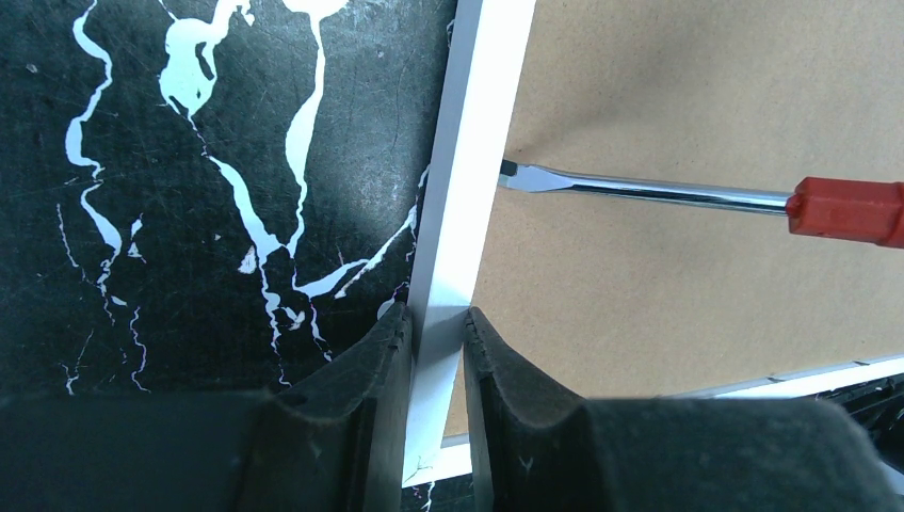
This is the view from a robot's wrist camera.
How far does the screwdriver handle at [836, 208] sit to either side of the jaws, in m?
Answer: Close to 0.087 m right.
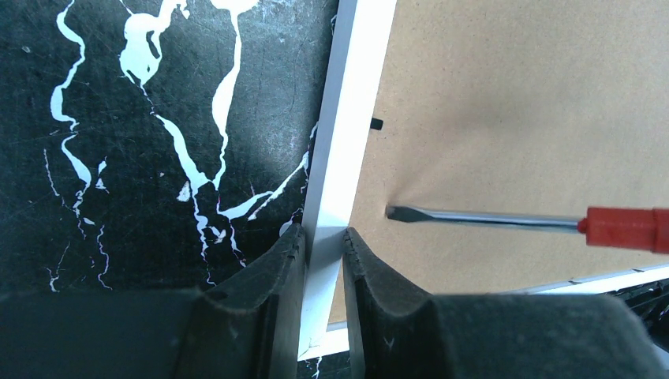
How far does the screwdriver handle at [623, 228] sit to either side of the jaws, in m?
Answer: Close to 0.093 m right.
